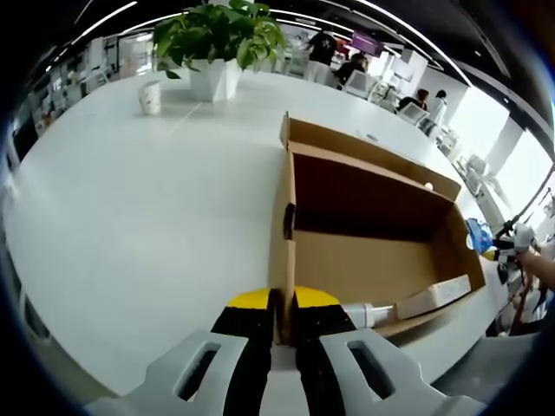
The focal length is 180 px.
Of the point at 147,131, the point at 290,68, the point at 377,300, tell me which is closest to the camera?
the point at 377,300

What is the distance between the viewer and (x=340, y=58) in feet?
7.015

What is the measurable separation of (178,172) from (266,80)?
0.670 m

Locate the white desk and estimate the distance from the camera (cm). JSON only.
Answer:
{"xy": [130, 217], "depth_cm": 17.8}

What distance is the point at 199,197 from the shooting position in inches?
8.79

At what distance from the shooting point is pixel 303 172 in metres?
0.172

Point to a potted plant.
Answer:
(217,38)

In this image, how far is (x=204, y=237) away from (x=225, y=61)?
40.8 centimetres

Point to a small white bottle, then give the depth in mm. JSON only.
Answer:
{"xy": [368, 312], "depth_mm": 144}

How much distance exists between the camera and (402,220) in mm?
225

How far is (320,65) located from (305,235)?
2.801 metres

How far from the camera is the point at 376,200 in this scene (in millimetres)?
198

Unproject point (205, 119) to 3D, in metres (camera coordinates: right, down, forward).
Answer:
(-0.177, -0.196, 0.353)

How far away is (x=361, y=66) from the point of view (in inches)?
74.20

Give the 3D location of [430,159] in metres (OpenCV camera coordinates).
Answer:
(0.622, -0.200, 0.571)

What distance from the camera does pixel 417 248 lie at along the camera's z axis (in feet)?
0.760

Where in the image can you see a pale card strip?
(438, 295)

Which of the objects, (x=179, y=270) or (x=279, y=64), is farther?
(x=279, y=64)

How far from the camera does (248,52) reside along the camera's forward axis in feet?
0.895

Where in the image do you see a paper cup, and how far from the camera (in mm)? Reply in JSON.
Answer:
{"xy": [149, 98], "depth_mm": 301}

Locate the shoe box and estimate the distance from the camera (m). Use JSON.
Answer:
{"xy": [363, 225], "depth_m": 0.231}

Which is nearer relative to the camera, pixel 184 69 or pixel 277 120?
pixel 277 120

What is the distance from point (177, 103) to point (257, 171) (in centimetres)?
37.2
